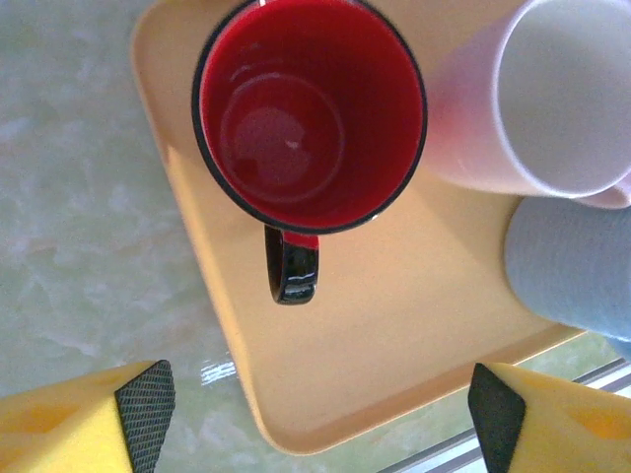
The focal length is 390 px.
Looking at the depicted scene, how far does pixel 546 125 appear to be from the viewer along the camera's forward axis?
19.8cm

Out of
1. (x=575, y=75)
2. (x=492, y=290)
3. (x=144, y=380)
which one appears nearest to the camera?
(x=144, y=380)

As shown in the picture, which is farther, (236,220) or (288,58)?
(236,220)

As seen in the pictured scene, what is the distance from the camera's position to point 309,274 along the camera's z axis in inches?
6.03

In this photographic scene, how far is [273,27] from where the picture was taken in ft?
0.497

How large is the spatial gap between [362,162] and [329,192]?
2.7 cm

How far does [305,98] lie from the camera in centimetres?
21.1

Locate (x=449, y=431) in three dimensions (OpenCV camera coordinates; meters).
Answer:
(0.095, 0.139, 0.275)

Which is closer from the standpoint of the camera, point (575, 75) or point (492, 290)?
point (575, 75)

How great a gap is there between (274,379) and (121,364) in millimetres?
88

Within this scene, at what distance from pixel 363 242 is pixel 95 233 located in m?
0.152

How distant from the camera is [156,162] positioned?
210mm

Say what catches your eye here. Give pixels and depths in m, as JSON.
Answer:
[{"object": "tray", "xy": [394, 325], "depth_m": 0.252}, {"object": "white cup", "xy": [553, 100], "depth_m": 0.193}, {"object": "red cup", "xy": [311, 107], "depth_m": 0.213}]

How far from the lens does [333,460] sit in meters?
0.256

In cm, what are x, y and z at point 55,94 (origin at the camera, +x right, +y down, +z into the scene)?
(-13.3, -7.2, 19.5)

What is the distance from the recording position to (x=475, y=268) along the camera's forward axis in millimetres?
263

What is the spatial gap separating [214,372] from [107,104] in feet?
0.528

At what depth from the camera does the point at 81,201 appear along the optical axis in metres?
0.204
